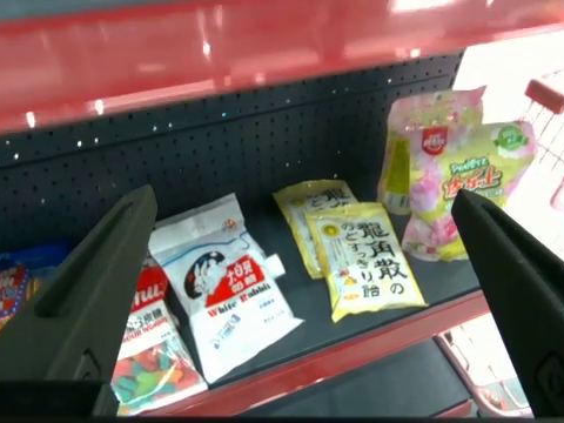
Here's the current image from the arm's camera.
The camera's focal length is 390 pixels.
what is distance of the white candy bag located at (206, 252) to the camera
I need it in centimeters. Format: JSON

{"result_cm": 53.4}

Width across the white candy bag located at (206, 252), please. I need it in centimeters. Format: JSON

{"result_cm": 12.4}

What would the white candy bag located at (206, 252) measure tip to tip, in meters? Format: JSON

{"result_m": 0.215}

